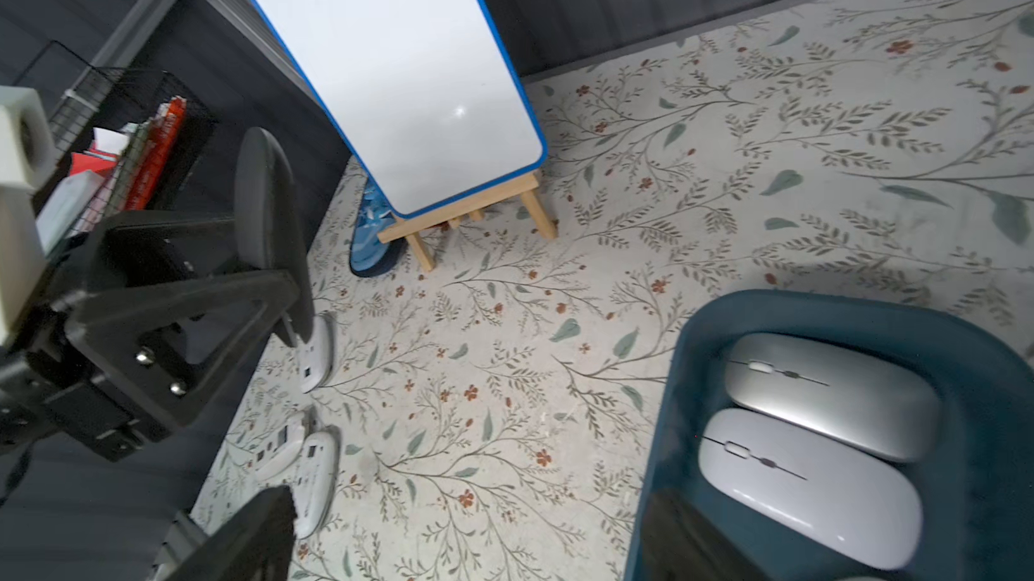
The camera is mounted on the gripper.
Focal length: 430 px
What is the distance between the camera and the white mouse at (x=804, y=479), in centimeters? approximately 26.2 cm
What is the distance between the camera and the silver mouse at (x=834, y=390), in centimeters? approximately 27.2 cm
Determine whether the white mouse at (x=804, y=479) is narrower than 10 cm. yes
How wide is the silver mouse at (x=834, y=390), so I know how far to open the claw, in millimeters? approximately 55 mm
